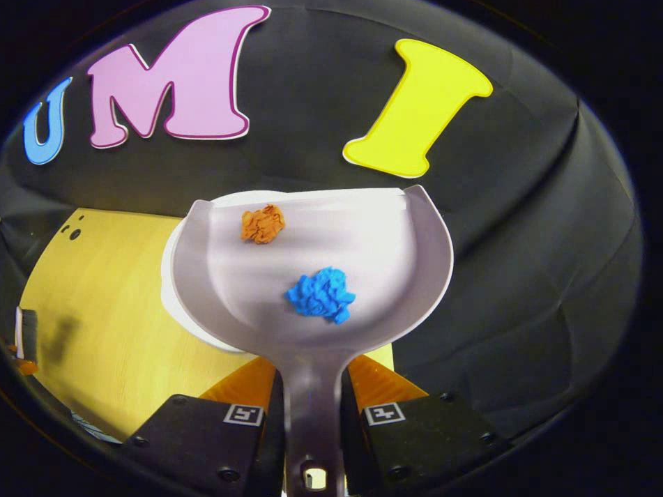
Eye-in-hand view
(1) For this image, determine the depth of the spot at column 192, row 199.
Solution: 40.4 centimeters
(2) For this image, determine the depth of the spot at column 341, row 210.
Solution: 19.0 centimeters
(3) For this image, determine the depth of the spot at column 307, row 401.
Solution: 8.5 centimeters
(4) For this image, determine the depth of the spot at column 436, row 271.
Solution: 14.6 centimeters
